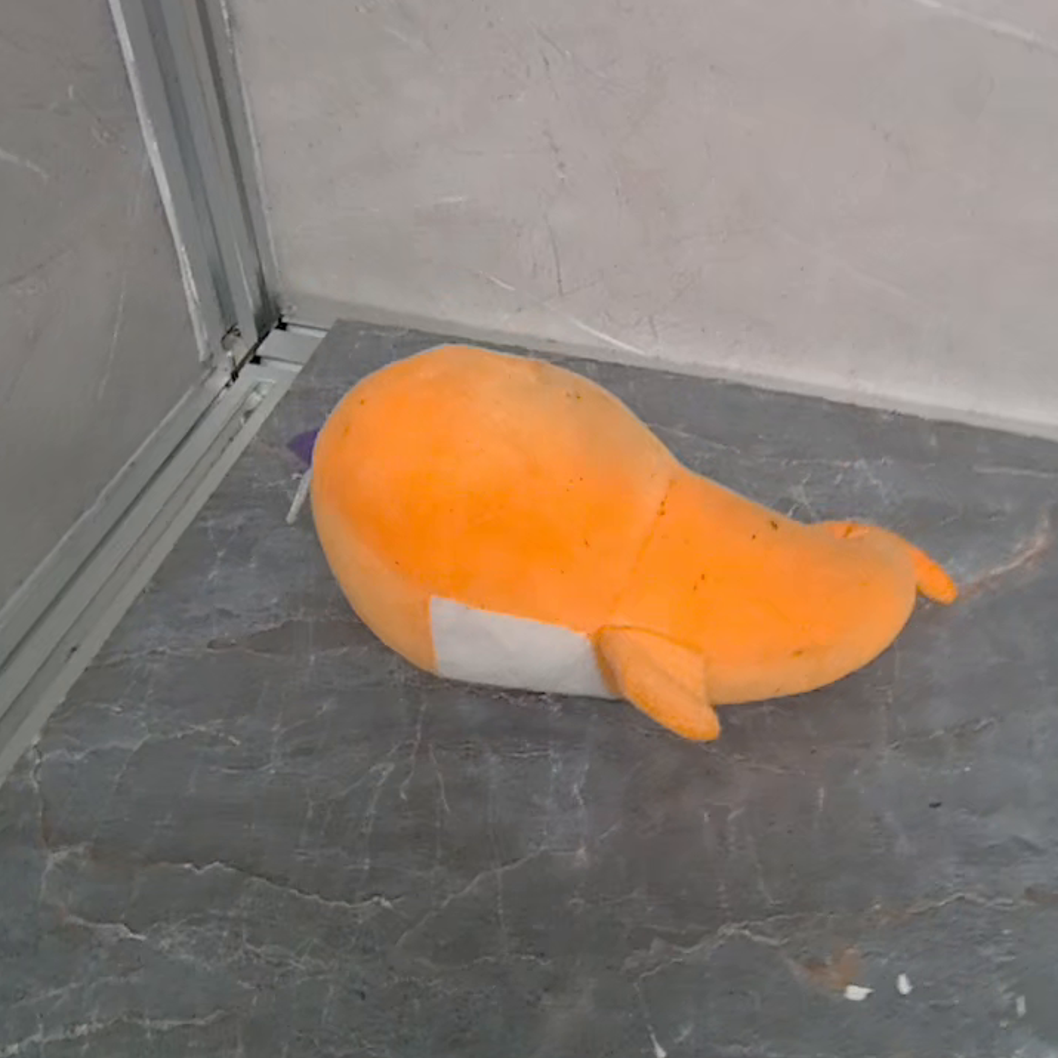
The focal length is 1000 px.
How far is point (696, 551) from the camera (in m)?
0.308
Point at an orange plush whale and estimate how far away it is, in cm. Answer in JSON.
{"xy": [600, 546], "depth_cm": 29.7}
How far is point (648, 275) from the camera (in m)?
0.495
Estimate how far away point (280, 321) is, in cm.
53.7
